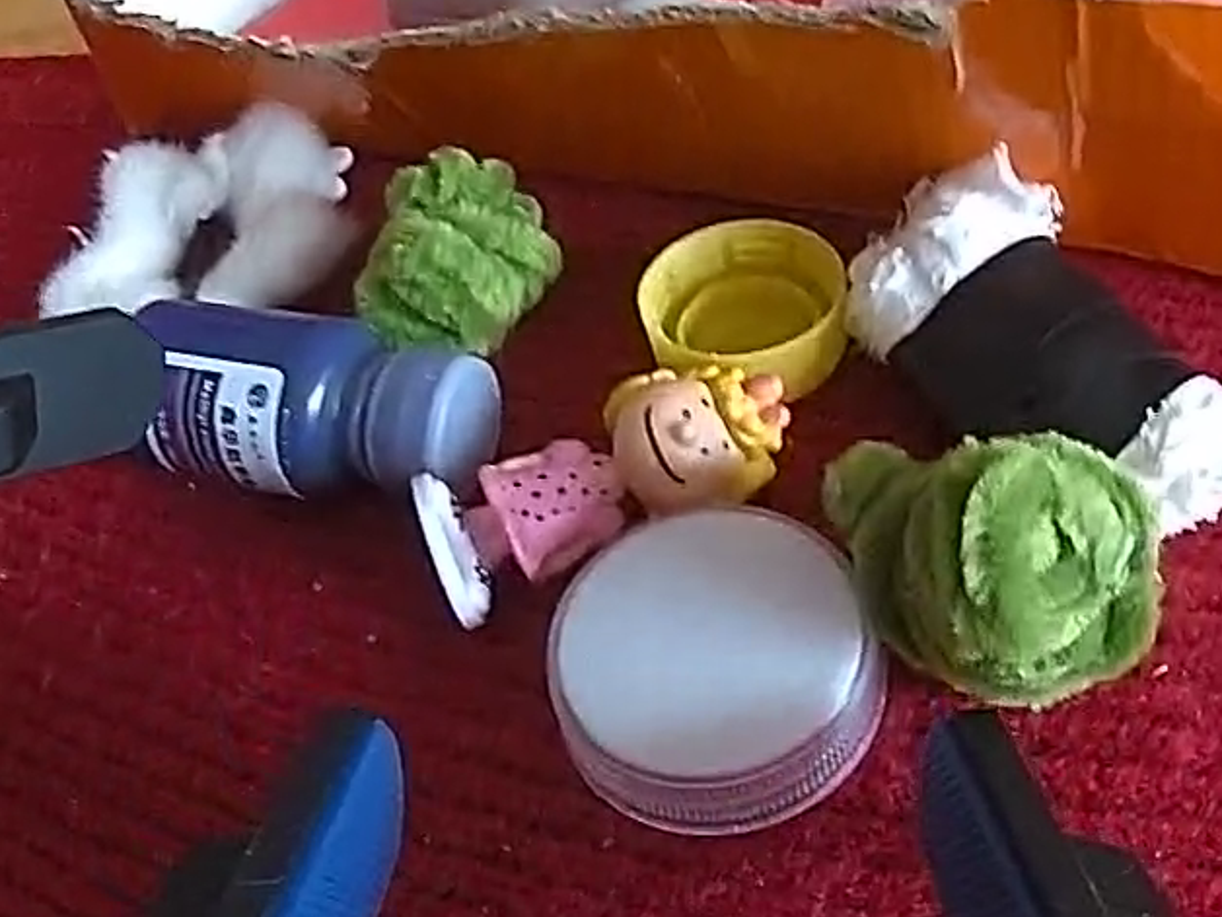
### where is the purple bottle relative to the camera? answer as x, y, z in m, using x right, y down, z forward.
(-0.050, -0.004, 0.161)

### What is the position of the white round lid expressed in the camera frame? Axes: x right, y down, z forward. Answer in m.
(0.007, 0.023, 0.134)

